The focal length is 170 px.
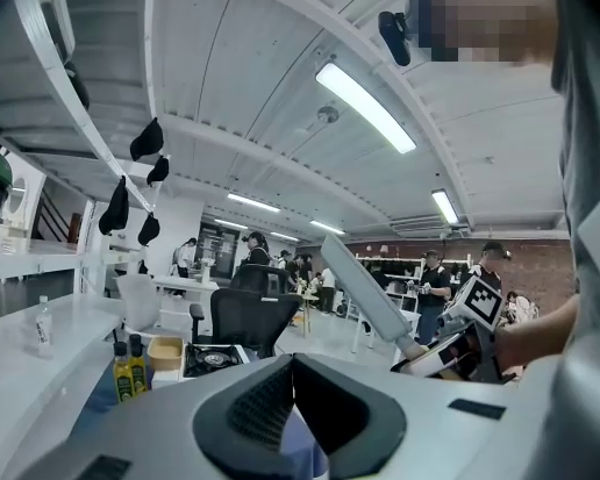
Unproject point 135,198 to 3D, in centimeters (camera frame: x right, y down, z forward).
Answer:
(-105.2, -30.8, 87.2)

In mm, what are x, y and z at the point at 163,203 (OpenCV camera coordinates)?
(-3620, -1069, 3956)

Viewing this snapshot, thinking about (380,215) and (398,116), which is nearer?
(398,116)

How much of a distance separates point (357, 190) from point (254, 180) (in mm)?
2042

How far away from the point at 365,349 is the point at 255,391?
10.565ft

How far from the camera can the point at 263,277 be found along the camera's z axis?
841mm

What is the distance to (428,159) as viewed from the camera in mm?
2102

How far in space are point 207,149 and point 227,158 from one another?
1.244 feet

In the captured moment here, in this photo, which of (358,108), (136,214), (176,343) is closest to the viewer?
(176,343)

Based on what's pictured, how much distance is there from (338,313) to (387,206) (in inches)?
124.85

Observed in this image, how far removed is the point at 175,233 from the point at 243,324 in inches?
175.11

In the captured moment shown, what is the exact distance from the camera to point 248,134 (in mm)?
2308

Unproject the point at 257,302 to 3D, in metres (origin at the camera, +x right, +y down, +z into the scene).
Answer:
(-0.216, 0.318, 0.836)

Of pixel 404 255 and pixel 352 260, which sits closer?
pixel 352 260

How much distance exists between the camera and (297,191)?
3777 millimetres

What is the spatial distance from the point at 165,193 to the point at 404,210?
597.0 cm

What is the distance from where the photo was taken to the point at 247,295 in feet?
2.550

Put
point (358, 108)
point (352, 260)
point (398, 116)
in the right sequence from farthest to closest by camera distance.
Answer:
point (398, 116) > point (358, 108) > point (352, 260)

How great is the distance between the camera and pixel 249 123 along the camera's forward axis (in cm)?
211.1

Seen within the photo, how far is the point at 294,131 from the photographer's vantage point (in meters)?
1.848

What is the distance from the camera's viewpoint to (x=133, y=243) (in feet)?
11.302

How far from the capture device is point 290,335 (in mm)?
2752

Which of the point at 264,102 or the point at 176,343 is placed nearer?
the point at 176,343
